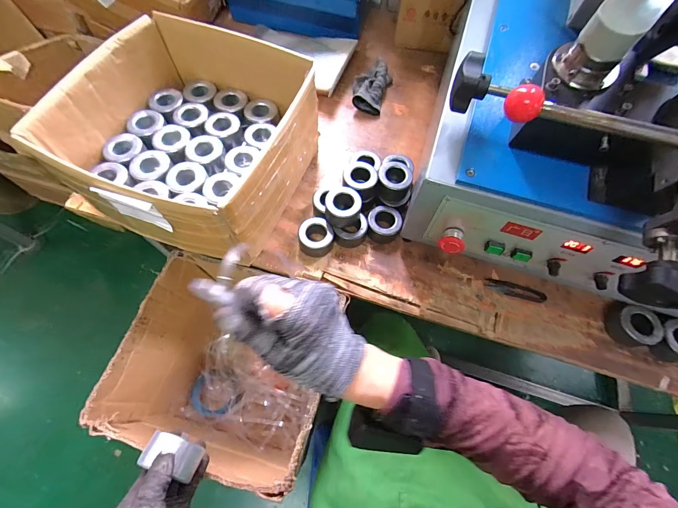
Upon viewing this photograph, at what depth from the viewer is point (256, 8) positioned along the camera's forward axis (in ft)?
2.410

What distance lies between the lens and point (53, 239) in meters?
1.220

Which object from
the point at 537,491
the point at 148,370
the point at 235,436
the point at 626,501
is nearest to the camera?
the point at 626,501

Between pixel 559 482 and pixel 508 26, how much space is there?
56.8 centimetres

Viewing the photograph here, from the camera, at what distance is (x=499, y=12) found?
0.472 m

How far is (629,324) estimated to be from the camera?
0.479 m

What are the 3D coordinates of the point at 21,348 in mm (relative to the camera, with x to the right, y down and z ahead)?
(-1142, 339, 1108)

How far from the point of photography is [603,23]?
0.305 metres

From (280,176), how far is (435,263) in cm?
30.6

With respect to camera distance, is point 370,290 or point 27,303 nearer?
point 370,290

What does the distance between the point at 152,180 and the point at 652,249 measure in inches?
26.17

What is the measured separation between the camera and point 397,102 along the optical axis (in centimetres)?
71.1

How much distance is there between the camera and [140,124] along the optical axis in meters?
0.553

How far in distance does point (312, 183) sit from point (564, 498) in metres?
0.547

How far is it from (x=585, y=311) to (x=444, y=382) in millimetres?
405

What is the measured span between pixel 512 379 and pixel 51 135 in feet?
4.264

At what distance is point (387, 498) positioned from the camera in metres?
0.449

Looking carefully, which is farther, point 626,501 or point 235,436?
point 235,436

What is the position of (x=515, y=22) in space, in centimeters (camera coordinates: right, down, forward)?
(26.6, -35.0, 46.3)

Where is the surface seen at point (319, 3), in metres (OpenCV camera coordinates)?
(-0.043, -0.548, 0.673)

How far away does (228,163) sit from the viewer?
20.37 inches

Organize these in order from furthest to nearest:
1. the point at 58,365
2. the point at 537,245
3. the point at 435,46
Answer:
the point at 58,365, the point at 435,46, the point at 537,245

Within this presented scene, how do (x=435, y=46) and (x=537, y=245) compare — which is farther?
(x=435, y=46)
